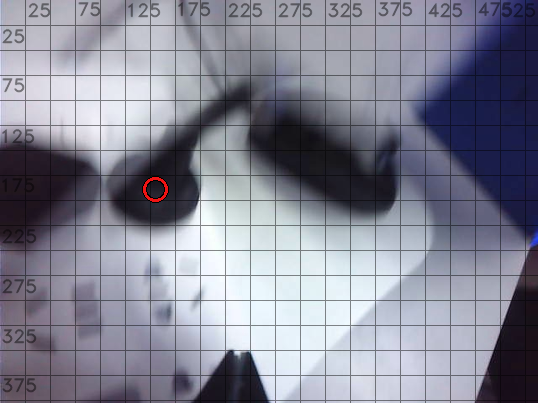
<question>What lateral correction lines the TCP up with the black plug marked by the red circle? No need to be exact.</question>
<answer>Left 4 centimeters</answer>
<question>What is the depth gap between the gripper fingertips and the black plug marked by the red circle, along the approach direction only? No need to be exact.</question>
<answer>Roughly 7 centimeters</answer>
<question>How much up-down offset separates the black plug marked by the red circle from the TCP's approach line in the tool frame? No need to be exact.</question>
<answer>Up 1 centimeter</answer>
